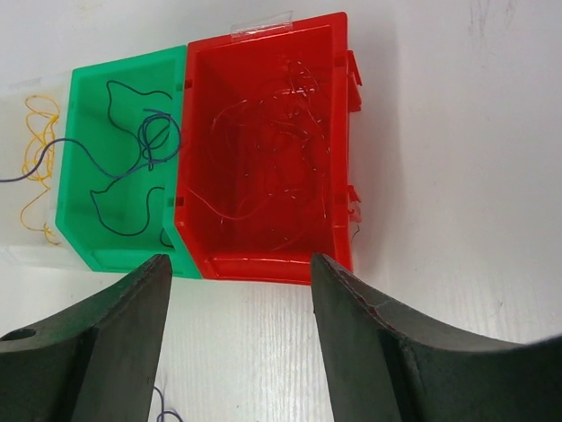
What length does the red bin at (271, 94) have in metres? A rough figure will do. 0.18
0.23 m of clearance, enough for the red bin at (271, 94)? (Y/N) Y
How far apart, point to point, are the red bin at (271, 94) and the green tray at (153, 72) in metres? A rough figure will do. 0.10
